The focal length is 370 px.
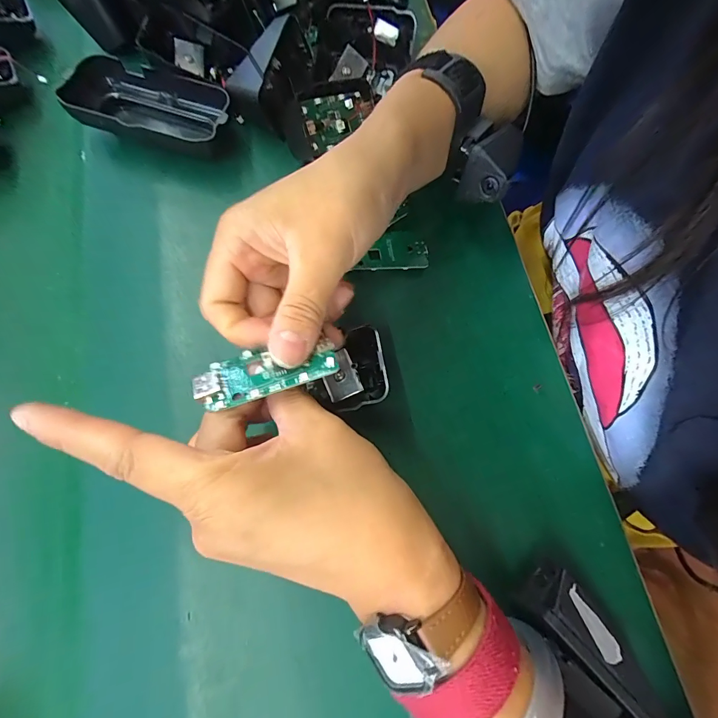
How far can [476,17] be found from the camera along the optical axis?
0.790 feet

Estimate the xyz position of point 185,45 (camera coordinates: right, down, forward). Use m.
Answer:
(-0.127, -0.230, 0.273)

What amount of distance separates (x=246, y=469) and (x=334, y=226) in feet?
0.340

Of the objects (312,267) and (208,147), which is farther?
(208,147)

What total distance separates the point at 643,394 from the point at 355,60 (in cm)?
29.7

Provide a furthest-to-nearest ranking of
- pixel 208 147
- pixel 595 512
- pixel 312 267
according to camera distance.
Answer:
1. pixel 208 147
2. pixel 595 512
3. pixel 312 267

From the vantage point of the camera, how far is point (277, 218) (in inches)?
6.56

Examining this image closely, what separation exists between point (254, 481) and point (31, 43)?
1.412 feet

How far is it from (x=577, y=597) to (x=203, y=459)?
178mm

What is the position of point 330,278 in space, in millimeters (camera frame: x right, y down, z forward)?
(-13, -35, 163)

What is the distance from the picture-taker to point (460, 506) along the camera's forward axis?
0.733 feet

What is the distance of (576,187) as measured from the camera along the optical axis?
0.774ft

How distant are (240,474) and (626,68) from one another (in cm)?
27.3

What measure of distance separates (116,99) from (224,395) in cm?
26.3

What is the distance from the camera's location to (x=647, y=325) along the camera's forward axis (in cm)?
19.3

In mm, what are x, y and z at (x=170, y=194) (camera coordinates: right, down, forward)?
(-133, -116, 264)

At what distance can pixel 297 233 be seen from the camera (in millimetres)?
163

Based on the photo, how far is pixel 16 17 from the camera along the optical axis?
0.297 m

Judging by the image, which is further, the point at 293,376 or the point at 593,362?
the point at 593,362

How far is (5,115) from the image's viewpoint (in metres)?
0.279

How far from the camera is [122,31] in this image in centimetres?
28.3

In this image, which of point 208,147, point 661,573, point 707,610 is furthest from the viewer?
point 661,573
